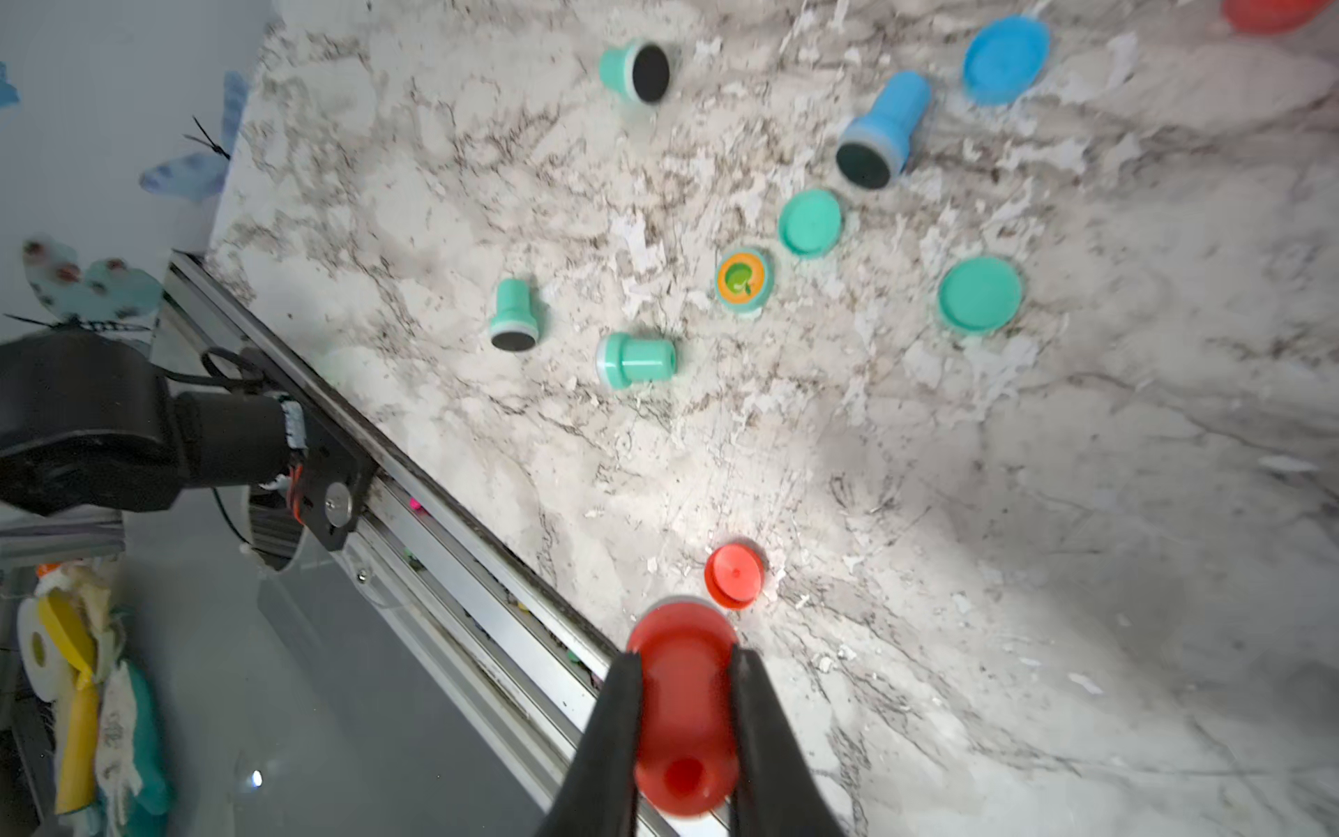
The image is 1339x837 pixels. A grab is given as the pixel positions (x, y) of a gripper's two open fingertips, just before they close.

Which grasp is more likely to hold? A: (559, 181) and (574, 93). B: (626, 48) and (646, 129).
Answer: B

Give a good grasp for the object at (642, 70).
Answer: [[585, 90], [693, 89]]

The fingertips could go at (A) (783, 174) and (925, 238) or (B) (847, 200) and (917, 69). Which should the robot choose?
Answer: B

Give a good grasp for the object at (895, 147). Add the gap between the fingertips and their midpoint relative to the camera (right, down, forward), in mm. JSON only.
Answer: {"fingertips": [[840, 119], [944, 162]], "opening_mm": 46, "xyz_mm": [87, -103, 188]}

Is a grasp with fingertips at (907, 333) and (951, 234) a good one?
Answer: No

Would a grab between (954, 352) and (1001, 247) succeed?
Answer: Yes

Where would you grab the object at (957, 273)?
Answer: [[911, 276], [1047, 326]]

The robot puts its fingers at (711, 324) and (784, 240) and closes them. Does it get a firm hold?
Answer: No

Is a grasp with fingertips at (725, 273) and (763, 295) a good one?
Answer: No

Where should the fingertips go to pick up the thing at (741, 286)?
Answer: [[731, 236], [760, 335]]

